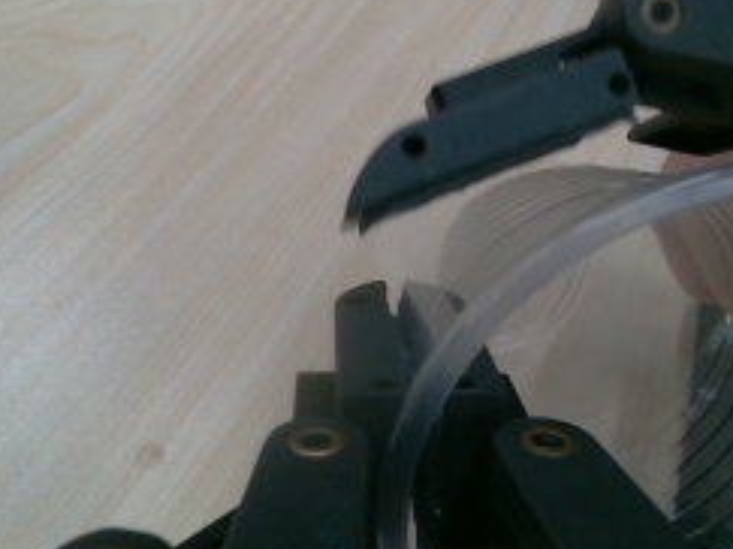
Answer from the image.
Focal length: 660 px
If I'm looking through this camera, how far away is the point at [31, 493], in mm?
136 mm.
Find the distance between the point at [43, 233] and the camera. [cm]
17 cm.
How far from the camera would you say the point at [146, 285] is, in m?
0.17 m.
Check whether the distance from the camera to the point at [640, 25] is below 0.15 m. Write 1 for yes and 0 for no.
1
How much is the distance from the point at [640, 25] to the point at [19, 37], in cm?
18 cm.
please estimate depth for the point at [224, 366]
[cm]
17 cm.
